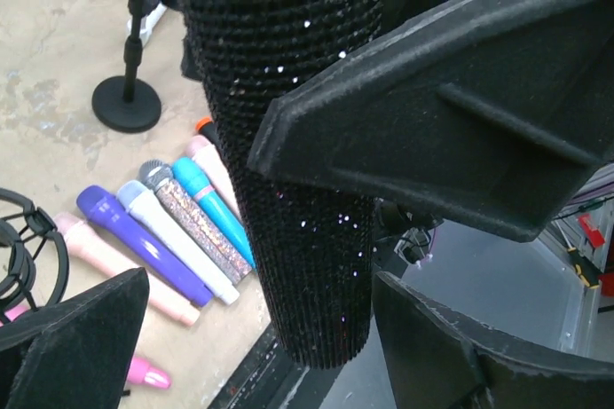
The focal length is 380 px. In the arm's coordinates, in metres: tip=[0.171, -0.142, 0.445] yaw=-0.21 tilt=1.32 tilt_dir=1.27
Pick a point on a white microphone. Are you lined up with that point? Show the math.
White microphone: pixel (136, 197)
Going straight down, the gripper lands at: (259, 277)
Offset right in the picture ≈ -0.064 m
Offset up in the picture ≈ 0.224 m
Picture right, in the arm's axes = (cos(yaw), sin(yaw)) = (cos(-0.21), sin(-0.21)) = (0.978, -0.208)
Picture up, in the arm's axes = (-sin(yaw), cos(yaw)) = (0.208, 0.978)
Move = offset right × picture right + offset up × picture up = -0.064 × (0.978, -0.208) + 0.224 × (0.208, 0.978) = (-0.016, 0.232) m
Goal = tip + move = (0.171, -0.142) + (-0.016, 0.232) = (0.155, 0.090) m
Distance to move = √((-0.016)² + 0.232²) = 0.233 m
Lined up (within 0.02 m)? 0.233 ≥ 0.02, so no
